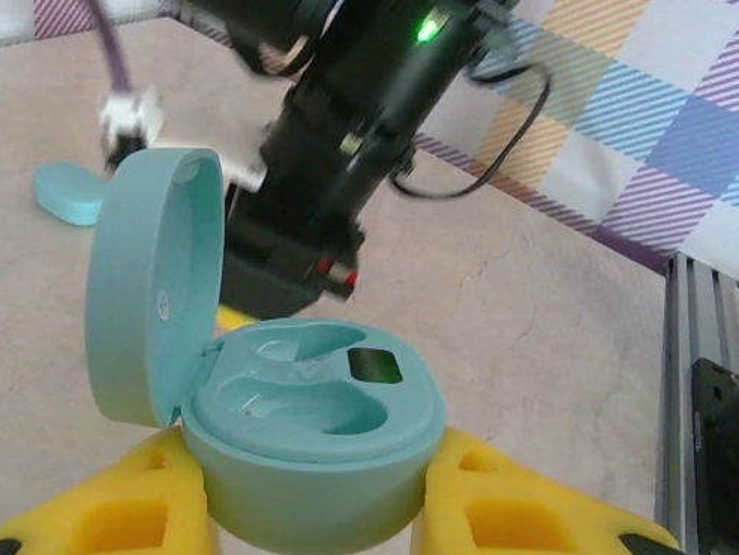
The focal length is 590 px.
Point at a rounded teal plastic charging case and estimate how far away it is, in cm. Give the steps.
Position in the image: (285, 455)
Edges: (97, 223), (405, 524)
Span in pixels = sqrt((405 - 97)^2 + (524 - 223)^2) = 431 px
Real span: about 5.4 cm
Depth = focal length * real span / span in pixels = 590 * 5.4 / 431 = 7.4 cm
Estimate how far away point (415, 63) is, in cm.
22.7
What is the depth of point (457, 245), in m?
0.564
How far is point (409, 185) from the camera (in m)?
0.631
